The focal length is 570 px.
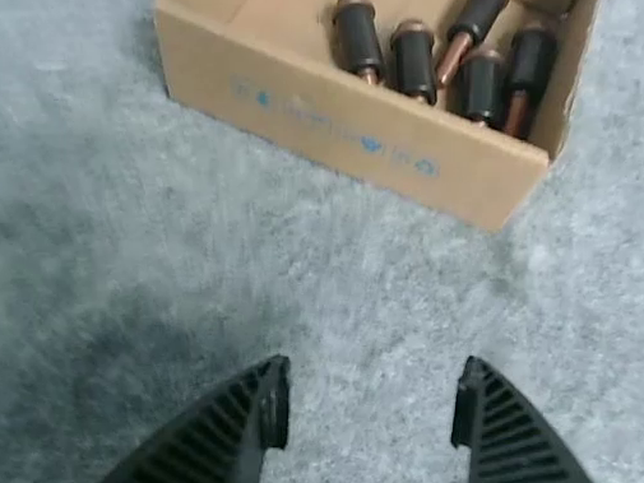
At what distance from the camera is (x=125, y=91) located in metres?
0.250

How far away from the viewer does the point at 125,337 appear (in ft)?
0.658

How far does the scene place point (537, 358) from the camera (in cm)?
21.4

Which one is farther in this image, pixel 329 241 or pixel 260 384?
pixel 329 241

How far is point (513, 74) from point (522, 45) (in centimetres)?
1.9

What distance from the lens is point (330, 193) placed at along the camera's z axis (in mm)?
239

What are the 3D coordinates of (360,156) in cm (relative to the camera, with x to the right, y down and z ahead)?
(1.5, -3.4, 23.1)

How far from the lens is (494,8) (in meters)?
0.281

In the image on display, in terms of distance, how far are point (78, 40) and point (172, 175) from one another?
8.3 centimetres

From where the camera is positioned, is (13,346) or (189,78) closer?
(13,346)

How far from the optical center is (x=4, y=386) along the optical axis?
189 millimetres

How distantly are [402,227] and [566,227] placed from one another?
2.85 inches

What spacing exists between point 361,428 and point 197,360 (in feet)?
0.203

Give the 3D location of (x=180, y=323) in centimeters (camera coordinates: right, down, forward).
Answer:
(-5.0, 2.9, 20.5)

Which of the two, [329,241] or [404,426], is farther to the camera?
[329,241]

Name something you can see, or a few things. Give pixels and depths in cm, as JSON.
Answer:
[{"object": "cardboard box", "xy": [332, 116], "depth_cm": 21.9}]

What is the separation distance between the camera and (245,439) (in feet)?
0.335

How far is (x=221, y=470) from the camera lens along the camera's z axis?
0.306 ft
